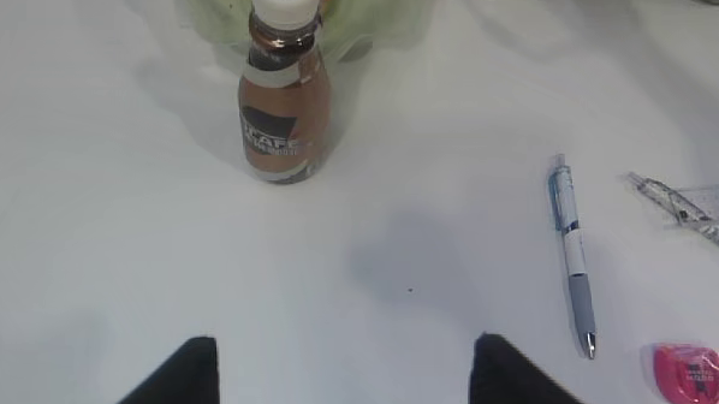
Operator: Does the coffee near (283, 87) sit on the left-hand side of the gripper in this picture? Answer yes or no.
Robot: yes
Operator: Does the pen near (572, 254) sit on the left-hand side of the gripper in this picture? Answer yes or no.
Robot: no
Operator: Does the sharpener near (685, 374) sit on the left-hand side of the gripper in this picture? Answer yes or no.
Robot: no
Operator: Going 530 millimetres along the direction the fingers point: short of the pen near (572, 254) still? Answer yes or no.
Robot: no
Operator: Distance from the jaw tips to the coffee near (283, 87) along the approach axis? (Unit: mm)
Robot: 225 millimetres
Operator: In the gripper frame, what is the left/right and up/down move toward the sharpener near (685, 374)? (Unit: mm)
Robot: right: 215 millimetres / down: 149 millimetres
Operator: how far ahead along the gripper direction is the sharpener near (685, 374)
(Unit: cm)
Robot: 21.3 centimetres
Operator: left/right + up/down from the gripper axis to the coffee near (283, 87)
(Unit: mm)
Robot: left: 32 millimetres / up: 26 millimetres
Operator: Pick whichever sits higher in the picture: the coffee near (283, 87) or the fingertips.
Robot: the coffee near (283, 87)
